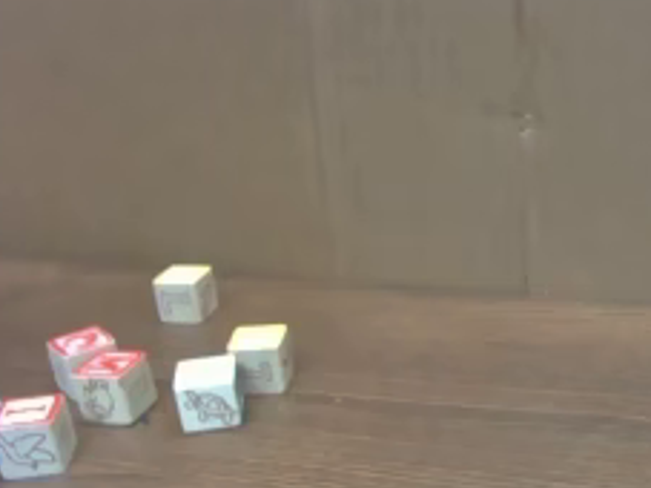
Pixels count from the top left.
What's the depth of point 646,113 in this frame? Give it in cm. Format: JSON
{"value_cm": 56.2}
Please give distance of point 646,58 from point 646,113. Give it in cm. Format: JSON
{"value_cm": 3.3}
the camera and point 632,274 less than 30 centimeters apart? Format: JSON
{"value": false}
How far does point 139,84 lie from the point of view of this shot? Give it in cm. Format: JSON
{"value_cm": 73.3}
